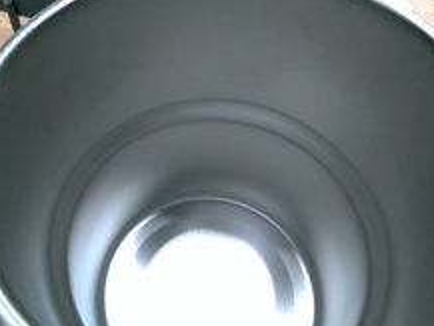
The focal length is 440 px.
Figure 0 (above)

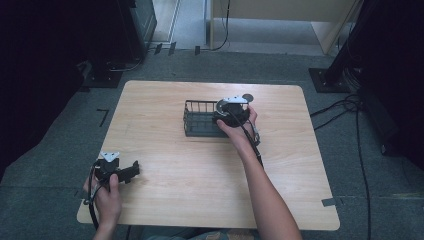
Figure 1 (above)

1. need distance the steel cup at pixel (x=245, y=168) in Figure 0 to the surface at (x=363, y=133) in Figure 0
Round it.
3 cm
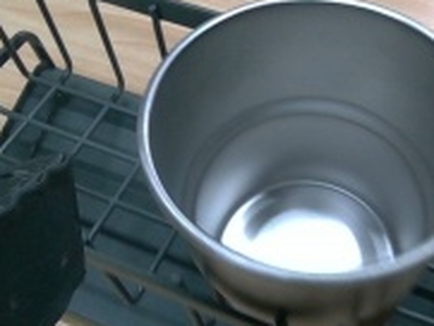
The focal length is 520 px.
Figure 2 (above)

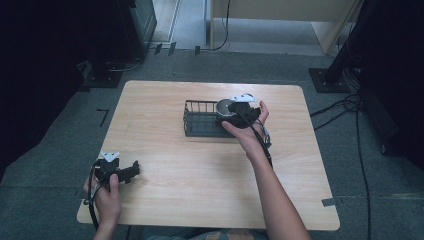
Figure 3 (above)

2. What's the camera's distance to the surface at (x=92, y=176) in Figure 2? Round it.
23 cm
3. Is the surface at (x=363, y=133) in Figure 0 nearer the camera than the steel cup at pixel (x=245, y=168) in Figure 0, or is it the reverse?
The surface at (x=363, y=133) in Figure 0
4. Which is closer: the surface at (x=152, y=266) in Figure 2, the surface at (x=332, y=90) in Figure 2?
The surface at (x=332, y=90) in Figure 2
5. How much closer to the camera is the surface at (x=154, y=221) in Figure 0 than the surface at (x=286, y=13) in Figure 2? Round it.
2 cm
